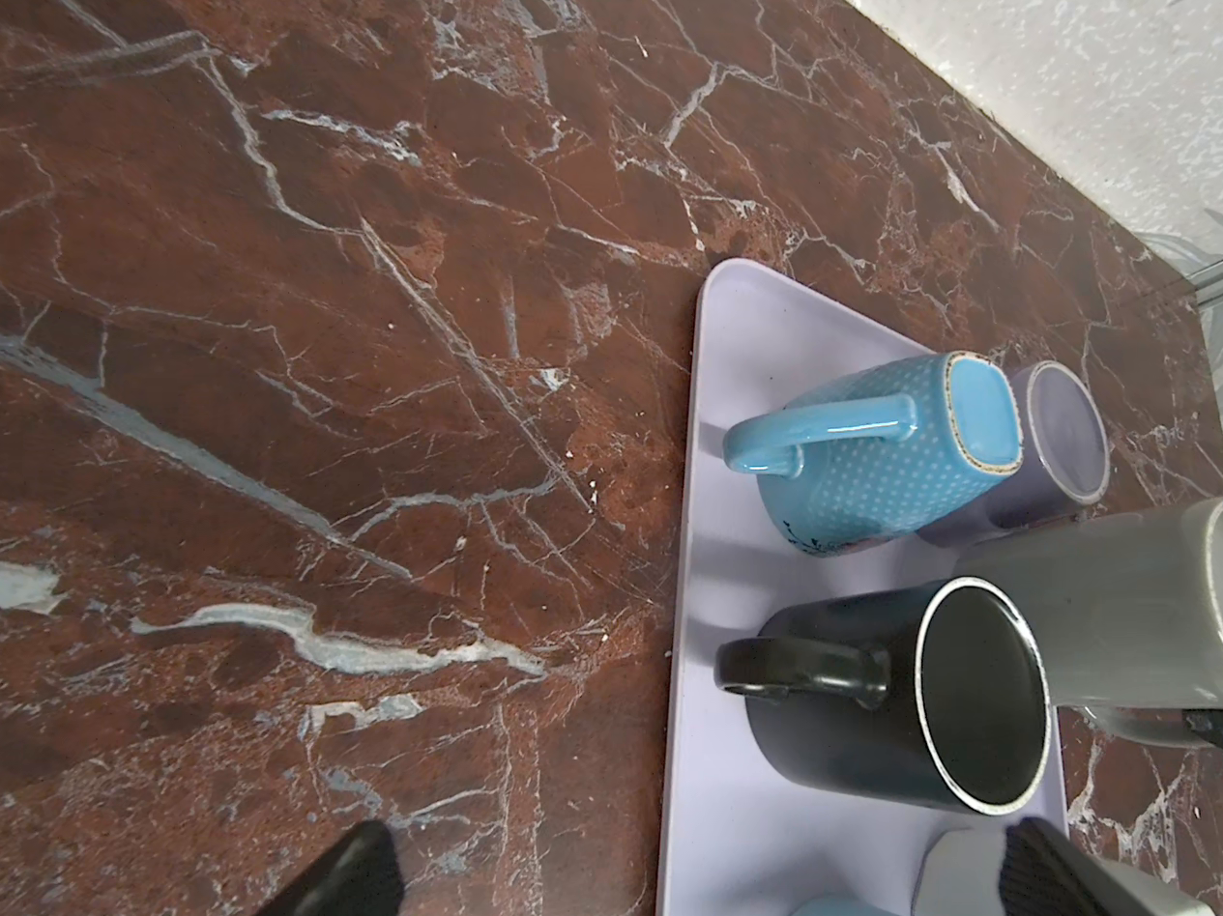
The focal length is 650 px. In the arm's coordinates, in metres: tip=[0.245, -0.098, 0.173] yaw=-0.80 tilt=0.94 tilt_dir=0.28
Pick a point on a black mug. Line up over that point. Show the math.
Black mug: at (893, 688)
Where the gripper would land: (436, 782)
Offset right in the picture ≈ 0.128 m
Offset up in the picture ≈ 0.028 m
Picture right, in the arm's axes = (cos(yaw), sin(yaw)) = (cos(-0.80), sin(-0.80)) = (0.697, -0.717)
Picture up, in the arm's axes = (-sin(yaw), cos(yaw)) = (0.717, 0.697)
Move = offset right * picture right + offset up * picture up = 0.128 * (0.697, -0.717) + 0.028 * (0.717, 0.697) = (0.109, -0.072) m
Target = tip + move = (0.245, -0.098) + (0.109, -0.072) = (0.354, -0.170) m
Length of the move = sqrt(0.109^2 + (-0.072)^2) = 0.131 m
Lined up already (within 0.02 m)? 0.131 >= 0.02, so no
